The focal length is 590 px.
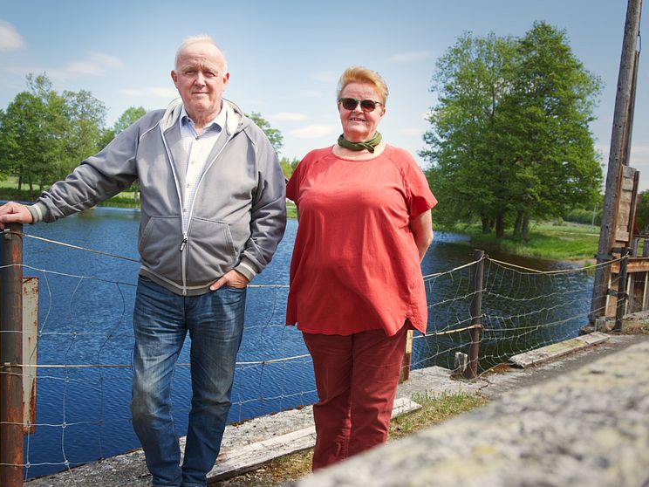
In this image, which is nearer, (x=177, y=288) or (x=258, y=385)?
(x=177, y=288)

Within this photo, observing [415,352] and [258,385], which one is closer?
[258,385]

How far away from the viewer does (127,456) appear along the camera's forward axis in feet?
10.6

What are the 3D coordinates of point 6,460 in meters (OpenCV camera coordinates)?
(-1.43, 0.97, 2.66)

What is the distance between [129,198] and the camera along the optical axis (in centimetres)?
5295

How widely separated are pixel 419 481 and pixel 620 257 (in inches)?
351

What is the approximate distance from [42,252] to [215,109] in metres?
16.4

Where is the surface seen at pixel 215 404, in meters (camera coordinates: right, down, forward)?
(-0.47, 0.70, 2.56)

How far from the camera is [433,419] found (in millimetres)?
4097

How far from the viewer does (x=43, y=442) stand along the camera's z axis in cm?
625

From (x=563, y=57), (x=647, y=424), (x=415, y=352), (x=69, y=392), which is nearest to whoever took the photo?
(x=647, y=424)

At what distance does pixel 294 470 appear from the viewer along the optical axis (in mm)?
3189

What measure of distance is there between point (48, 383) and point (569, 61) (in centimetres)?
2689

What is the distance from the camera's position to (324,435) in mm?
2557

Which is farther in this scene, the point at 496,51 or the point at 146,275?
the point at 496,51

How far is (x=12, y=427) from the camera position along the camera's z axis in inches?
104

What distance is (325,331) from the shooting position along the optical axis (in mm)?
2406

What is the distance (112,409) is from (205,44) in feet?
18.2

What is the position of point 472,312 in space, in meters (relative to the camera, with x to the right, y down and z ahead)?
(1.33, 0.61, 5.29)

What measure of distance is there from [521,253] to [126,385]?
22.3 meters

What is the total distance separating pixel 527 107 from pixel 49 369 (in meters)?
25.1

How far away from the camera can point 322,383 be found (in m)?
2.53

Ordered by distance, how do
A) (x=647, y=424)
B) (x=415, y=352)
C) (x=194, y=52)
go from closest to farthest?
1. (x=647, y=424)
2. (x=194, y=52)
3. (x=415, y=352)
